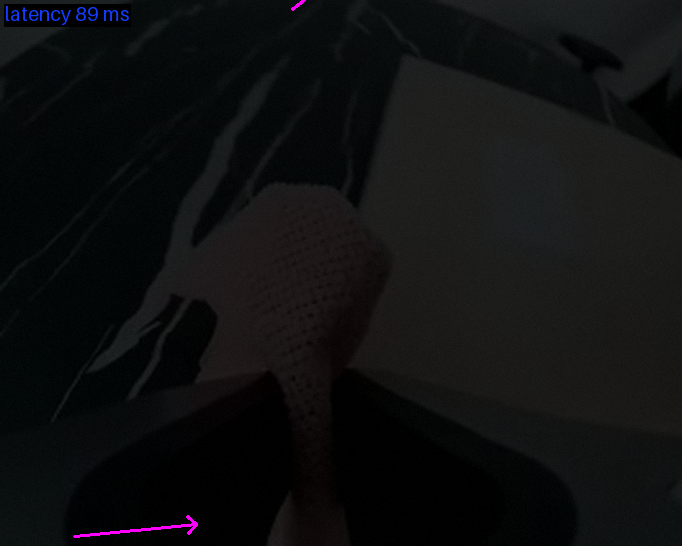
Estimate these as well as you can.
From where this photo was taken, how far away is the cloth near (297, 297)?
4.0 inches
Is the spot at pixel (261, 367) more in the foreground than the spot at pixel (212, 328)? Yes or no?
Yes
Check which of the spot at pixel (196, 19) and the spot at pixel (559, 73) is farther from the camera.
The spot at pixel (559, 73)
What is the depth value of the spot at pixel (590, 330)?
7.0 inches
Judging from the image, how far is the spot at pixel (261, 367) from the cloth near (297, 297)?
0.8 inches
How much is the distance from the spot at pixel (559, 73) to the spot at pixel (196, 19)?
18.5 inches
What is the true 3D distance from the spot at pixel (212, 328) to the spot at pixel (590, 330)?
7.5 inches
